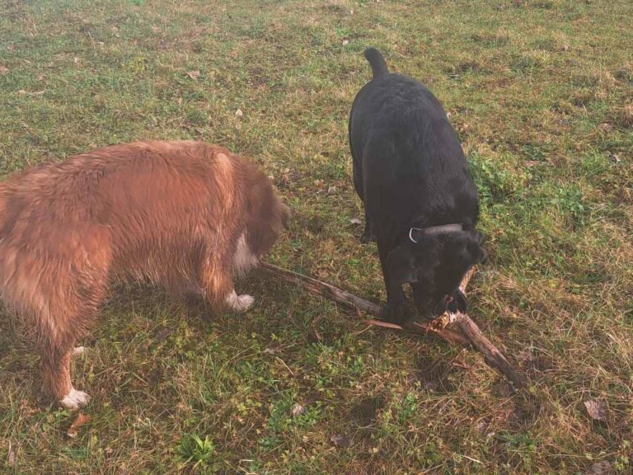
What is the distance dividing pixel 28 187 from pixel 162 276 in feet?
3.15

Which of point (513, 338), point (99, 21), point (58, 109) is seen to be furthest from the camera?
point (99, 21)

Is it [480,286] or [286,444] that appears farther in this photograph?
[480,286]

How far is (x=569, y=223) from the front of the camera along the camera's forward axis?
4376 millimetres

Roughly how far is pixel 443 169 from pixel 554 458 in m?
1.72

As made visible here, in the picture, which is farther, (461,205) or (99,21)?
(99,21)

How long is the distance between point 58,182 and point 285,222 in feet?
5.61

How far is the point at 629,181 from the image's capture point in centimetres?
477

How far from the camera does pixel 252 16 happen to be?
999cm

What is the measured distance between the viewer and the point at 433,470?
8.94 feet

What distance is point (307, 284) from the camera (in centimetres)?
378

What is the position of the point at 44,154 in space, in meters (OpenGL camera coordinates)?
(-3.02, 0.92, -5.66)

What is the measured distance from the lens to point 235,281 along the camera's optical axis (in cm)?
406

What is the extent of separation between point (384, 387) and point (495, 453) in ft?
2.22

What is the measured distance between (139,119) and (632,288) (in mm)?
5470

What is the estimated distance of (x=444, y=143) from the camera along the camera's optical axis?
3436mm

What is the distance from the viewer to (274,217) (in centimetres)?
380

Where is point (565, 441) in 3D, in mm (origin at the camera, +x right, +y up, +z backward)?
(1297, -1064, -2770)

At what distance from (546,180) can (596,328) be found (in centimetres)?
195

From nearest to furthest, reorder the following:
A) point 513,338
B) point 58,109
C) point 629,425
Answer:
1. point 629,425
2. point 513,338
3. point 58,109

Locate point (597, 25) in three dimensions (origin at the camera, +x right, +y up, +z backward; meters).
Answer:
(4.64, 3.51, -8.82)

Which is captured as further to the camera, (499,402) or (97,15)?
(97,15)

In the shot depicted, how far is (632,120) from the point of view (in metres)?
5.69
